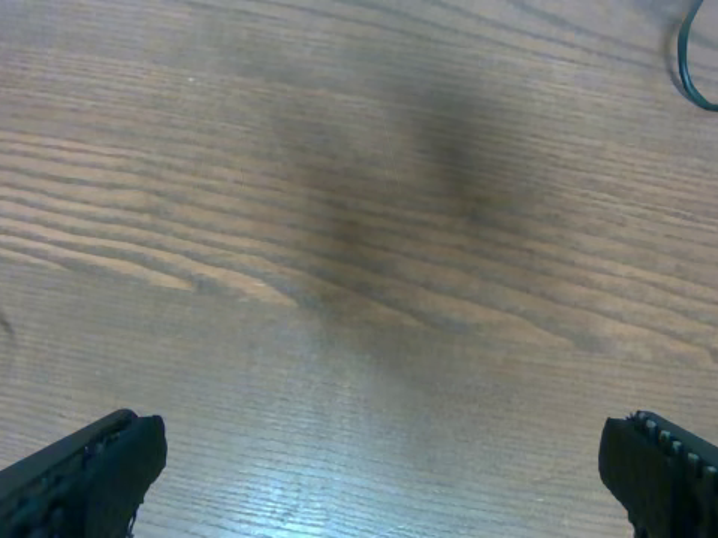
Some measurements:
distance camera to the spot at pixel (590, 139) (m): 0.305
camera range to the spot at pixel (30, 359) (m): 0.280
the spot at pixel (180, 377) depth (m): 0.275
